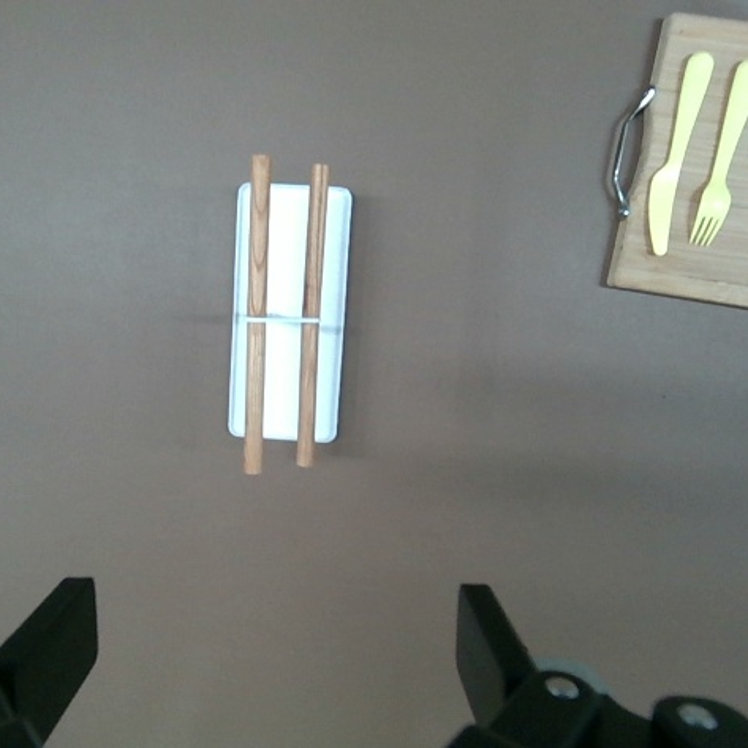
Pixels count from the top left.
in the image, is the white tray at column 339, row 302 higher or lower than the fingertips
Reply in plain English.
The white tray at column 339, row 302 is higher in the image.
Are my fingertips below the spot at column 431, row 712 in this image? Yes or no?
No.
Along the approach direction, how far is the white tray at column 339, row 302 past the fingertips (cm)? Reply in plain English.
Projected onto the approach axis, the distance from the fingertips to the white tray at column 339, row 302 comes to 42.3 centimeters.
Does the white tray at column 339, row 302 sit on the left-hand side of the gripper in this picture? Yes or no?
No
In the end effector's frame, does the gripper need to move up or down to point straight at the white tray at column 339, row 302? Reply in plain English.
In the end effector's frame, the vertical direction toward the white tray at column 339, row 302 is up.
